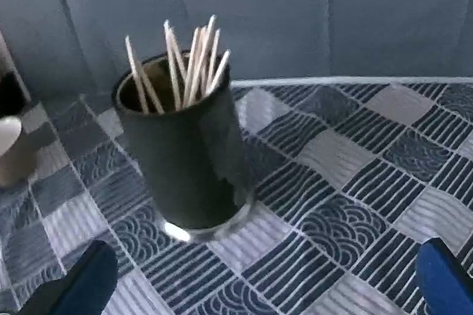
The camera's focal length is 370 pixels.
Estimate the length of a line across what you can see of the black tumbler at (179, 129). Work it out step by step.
Real span ≈ 19.5 cm
Edge pixels: (164, 55), (202, 240)
Span in pixels = sqrt((202 - 164)^2 + (240 - 55)^2) = 189 px
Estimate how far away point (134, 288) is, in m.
0.343
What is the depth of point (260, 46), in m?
0.544
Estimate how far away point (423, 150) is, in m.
0.447
